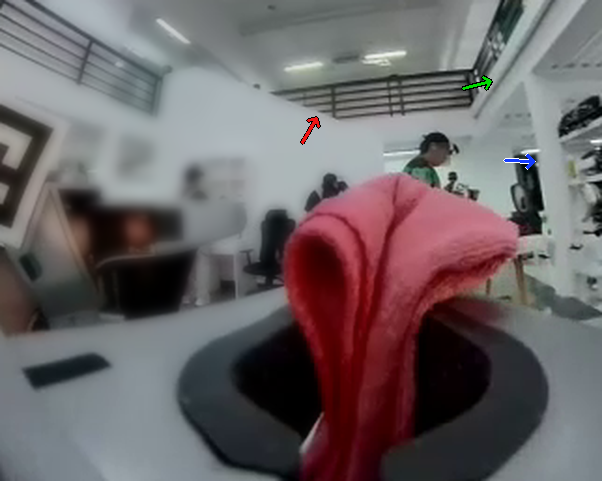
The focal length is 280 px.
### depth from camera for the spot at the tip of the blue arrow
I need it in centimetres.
542 cm.

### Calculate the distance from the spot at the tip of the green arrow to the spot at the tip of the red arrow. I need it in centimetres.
251 cm.

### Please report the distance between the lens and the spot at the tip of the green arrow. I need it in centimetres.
274 cm.

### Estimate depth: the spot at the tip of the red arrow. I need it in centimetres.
360 cm.

